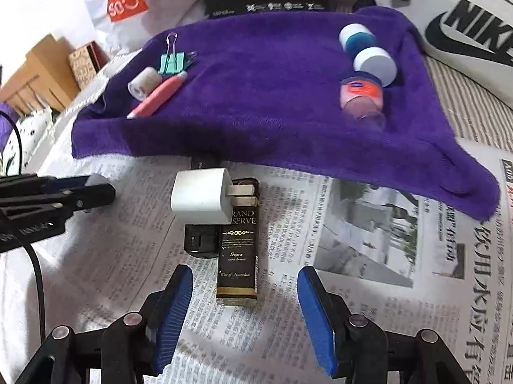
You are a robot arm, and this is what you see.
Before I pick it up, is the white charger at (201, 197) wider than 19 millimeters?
yes

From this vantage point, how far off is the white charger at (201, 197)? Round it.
~13 centimeters

